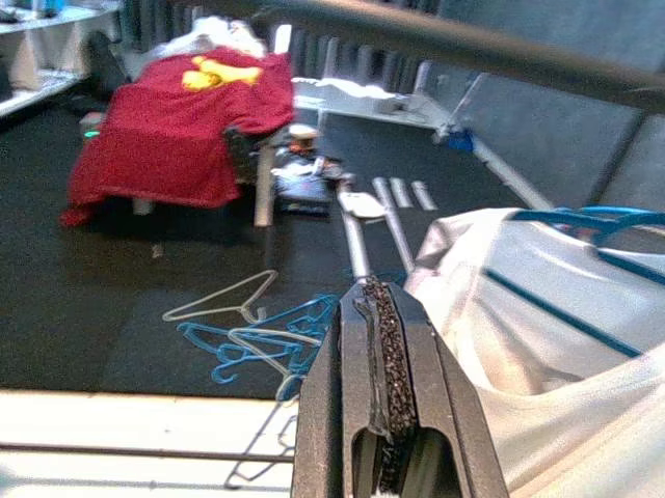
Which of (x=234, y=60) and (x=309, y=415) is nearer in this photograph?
(x=309, y=415)

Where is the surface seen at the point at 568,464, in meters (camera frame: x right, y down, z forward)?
(0.114, 0.105, 0.203)

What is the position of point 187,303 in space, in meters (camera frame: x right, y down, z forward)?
(-0.395, 0.151, 1.140)

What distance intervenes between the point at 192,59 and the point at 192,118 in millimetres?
326

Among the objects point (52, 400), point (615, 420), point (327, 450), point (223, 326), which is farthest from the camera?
point (223, 326)

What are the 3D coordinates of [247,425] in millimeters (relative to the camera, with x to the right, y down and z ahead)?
(-183, 382, 900)

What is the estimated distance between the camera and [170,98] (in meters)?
1.23

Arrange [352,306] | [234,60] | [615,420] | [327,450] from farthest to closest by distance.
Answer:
[234,60], [615,420], [352,306], [327,450]

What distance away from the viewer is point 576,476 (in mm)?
205

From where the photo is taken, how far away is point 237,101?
123.0 cm

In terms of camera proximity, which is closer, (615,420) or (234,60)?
(615,420)

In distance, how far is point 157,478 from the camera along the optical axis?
2.636 ft

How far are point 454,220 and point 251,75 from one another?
118.4 cm

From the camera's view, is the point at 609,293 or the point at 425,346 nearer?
the point at 425,346

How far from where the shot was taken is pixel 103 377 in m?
0.92

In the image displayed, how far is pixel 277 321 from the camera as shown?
1.14 m

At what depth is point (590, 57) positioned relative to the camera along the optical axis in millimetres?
198

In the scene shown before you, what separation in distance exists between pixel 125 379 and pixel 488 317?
2.953 feet

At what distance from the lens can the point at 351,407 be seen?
71mm

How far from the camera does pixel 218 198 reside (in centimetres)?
122.6

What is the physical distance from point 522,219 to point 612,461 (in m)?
0.13

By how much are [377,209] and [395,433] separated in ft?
5.47

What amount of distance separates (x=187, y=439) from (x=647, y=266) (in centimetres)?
86.9
